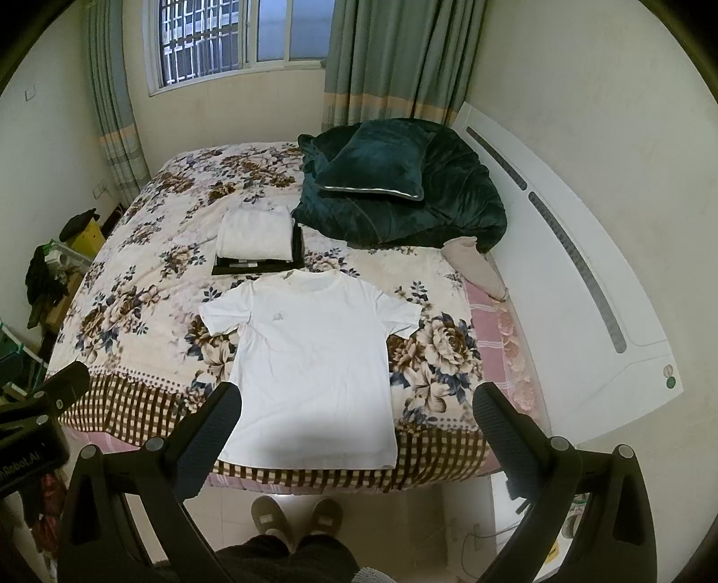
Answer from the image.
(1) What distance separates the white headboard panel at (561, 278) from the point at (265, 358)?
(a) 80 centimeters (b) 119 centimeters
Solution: (a) 80 centimeters
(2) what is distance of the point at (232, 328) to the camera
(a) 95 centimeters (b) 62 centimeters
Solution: (b) 62 centimeters
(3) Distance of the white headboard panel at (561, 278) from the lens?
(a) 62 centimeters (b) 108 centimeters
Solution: (a) 62 centimeters
